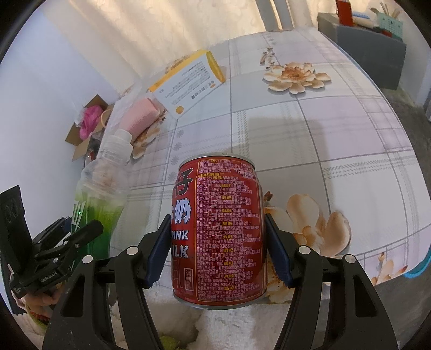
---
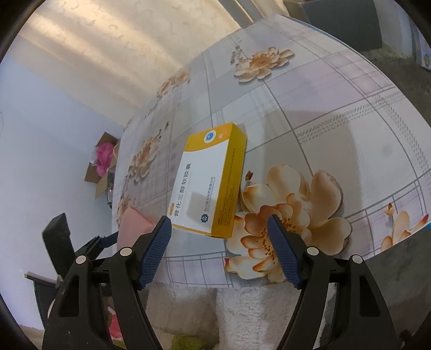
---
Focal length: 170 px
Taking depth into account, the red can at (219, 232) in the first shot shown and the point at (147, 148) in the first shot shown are 0.238 m apart.
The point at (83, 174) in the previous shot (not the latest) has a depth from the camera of 0.143 m.
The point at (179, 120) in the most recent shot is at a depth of 0.302 m.
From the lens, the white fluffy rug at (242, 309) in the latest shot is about 0.126 m away.
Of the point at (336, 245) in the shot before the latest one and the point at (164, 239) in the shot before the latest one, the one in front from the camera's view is the point at (164, 239) in the shot before the latest one.
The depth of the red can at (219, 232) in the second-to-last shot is 0.079 m.
